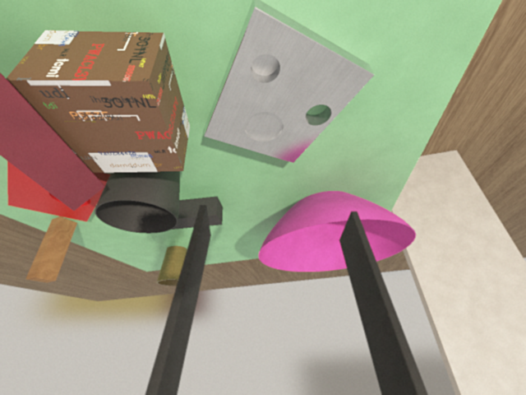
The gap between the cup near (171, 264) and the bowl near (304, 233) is 0.217 meters.
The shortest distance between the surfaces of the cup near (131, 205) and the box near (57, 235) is 0.195 meters.
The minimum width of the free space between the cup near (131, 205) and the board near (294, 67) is 0.075 meters.
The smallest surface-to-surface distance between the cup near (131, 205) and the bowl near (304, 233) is 0.132 meters.
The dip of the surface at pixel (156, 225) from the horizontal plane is 88°.
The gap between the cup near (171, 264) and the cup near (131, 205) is 0.246 meters.
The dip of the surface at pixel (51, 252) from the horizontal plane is 90°.
